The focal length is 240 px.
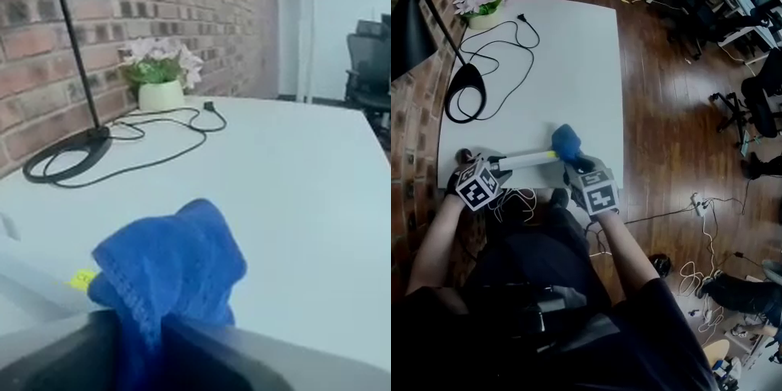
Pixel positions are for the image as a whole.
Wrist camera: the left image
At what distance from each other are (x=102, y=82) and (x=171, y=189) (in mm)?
404

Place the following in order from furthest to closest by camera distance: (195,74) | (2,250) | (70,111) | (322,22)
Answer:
(322,22) > (195,74) > (70,111) > (2,250)

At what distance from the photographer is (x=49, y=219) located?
262mm

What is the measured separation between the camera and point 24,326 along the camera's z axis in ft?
0.490

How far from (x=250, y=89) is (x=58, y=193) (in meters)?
1.939

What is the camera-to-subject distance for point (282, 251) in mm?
224

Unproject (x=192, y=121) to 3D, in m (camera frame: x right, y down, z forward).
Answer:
(-0.005, -0.169, 0.542)

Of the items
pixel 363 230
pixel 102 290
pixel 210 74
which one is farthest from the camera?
pixel 210 74

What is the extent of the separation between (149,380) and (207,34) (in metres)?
1.248

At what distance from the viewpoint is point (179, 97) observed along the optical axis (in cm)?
63.3

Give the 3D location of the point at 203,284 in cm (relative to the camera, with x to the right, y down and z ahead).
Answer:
(0.4, 4.1, 11.0)

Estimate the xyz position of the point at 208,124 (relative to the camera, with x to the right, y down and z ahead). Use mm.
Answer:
(30, -153, 519)

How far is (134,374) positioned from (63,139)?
1.670 feet

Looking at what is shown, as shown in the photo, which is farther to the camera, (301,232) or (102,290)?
(301,232)

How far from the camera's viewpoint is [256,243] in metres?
0.233

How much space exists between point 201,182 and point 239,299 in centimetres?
17.5

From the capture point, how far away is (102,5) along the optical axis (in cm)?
46.7

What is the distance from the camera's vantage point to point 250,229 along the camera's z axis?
0.821 feet

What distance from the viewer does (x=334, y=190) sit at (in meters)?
0.302

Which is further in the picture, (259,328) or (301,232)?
(301,232)

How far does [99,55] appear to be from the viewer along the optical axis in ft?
1.659

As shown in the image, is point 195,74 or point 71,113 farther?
point 195,74
